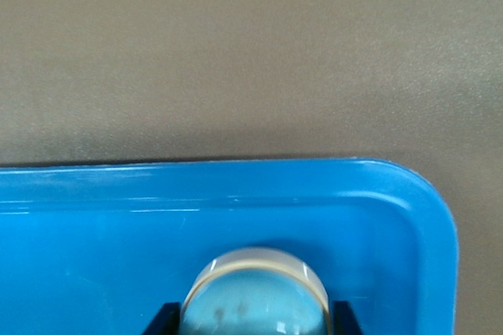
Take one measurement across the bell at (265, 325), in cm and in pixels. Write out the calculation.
Actual size ≈ 5.9 cm
Opposite edges: (180, 325), (332, 325)
Size in the image = 332 - 180 = 152 px
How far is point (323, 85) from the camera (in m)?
0.153
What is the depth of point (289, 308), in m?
0.126
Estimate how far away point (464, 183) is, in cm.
15.7
